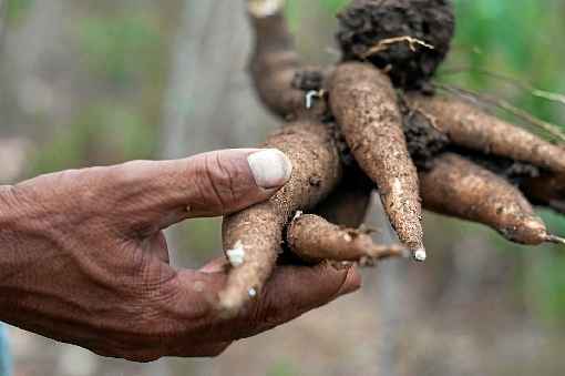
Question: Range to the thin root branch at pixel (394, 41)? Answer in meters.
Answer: ~0.749 meters

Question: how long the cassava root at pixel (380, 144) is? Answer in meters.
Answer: ~0.125 meters

